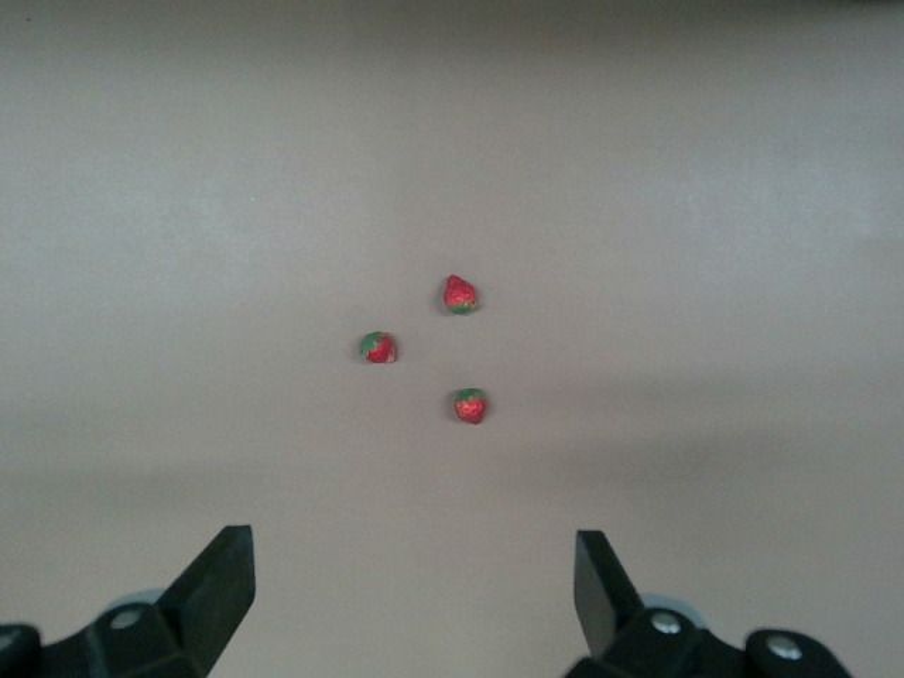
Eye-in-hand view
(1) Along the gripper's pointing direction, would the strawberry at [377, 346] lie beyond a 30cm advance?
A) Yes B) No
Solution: A
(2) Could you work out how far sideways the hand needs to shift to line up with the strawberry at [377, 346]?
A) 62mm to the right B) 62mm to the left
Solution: B
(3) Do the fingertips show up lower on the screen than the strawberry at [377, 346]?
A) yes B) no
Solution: A
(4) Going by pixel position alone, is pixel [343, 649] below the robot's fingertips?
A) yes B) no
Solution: A
